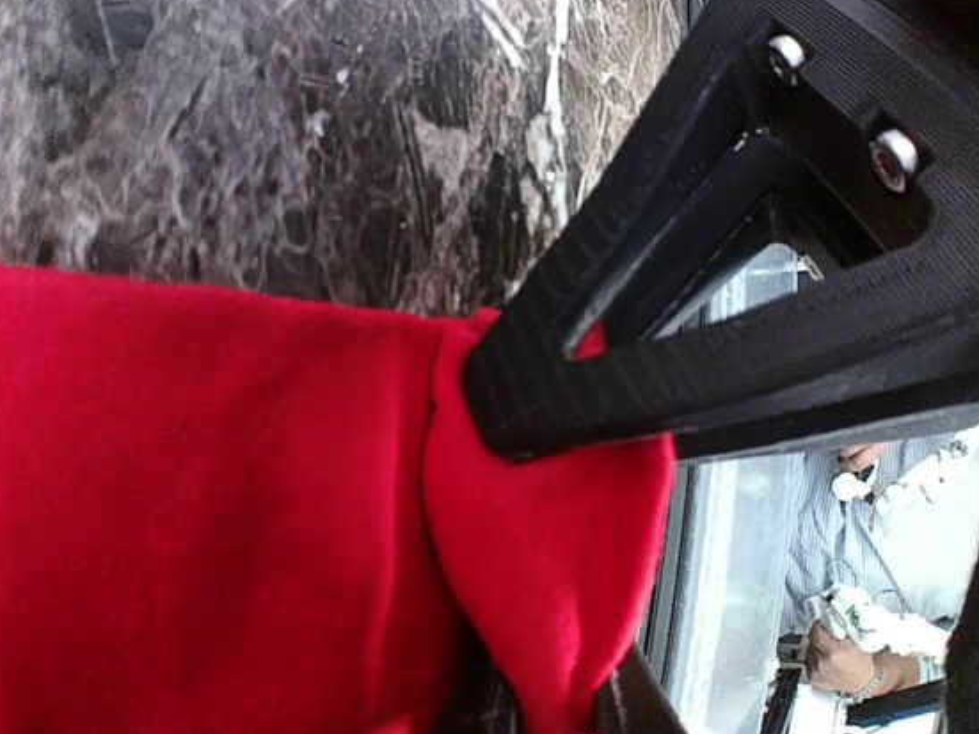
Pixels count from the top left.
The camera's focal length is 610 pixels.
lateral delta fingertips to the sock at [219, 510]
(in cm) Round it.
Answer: left by 3
